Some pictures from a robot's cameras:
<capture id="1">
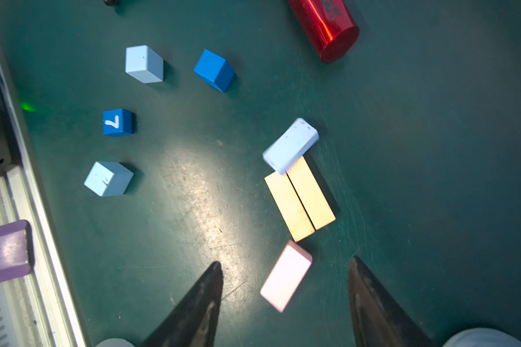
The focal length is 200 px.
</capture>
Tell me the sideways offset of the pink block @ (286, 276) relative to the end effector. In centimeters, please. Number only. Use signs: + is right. +0.9
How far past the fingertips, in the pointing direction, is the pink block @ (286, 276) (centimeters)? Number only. 6.6
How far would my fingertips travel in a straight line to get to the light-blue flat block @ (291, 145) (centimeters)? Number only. 13.7
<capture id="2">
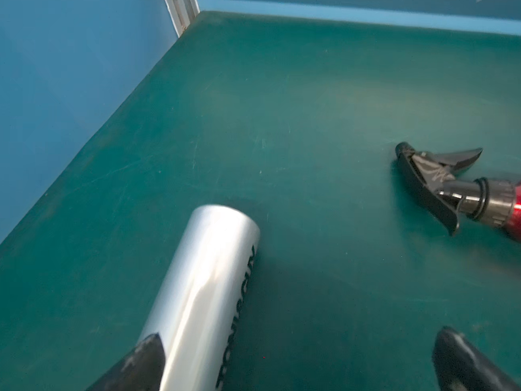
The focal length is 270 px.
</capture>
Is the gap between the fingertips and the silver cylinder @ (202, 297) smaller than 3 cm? No.
